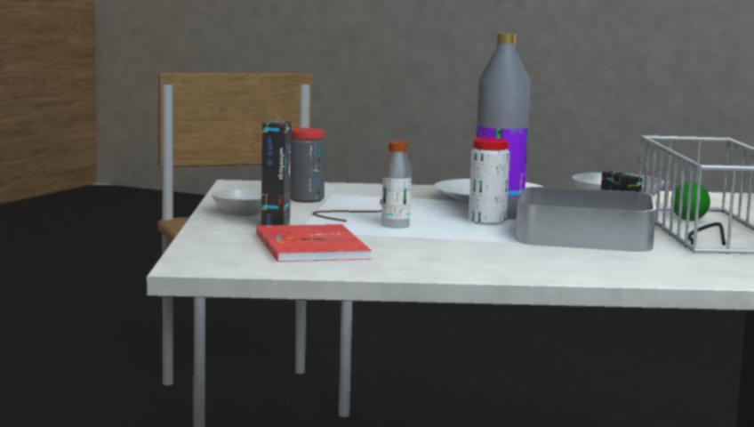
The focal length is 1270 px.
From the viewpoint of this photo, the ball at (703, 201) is 7.1 feet away.
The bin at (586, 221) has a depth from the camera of 6.3 feet.
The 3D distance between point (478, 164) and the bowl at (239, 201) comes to 1.3 feet.
